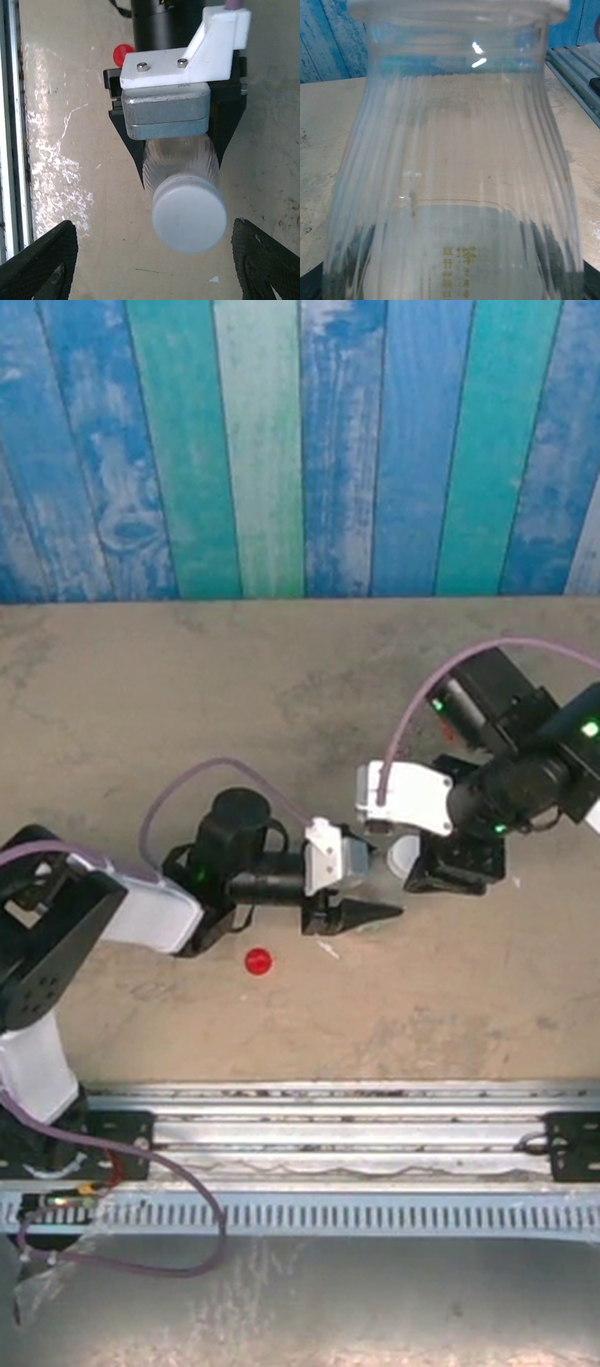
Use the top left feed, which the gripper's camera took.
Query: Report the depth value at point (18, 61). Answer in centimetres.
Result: 32.2 centimeters
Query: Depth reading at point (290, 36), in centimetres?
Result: 33.7 centimeters
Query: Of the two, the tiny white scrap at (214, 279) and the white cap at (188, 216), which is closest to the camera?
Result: The white cap
